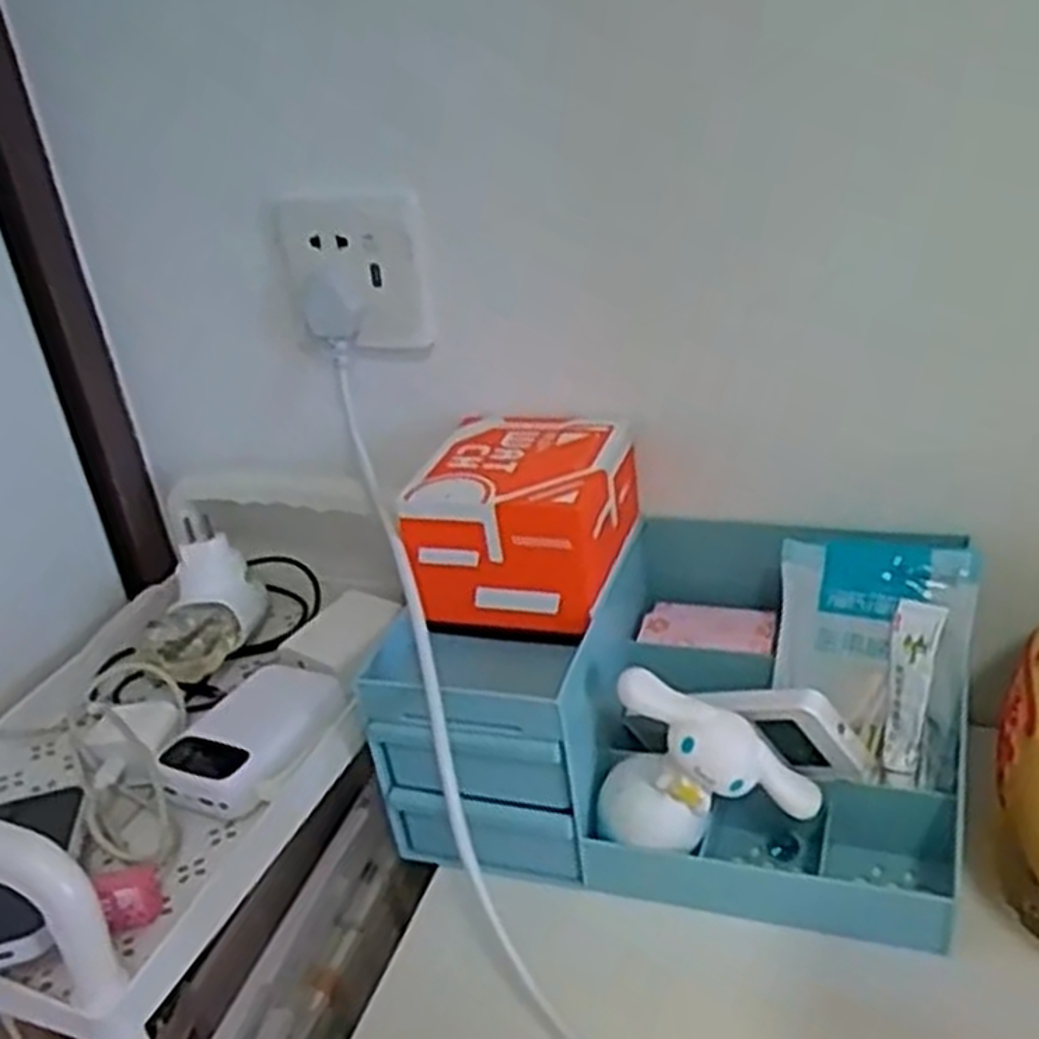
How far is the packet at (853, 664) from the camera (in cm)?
56.3
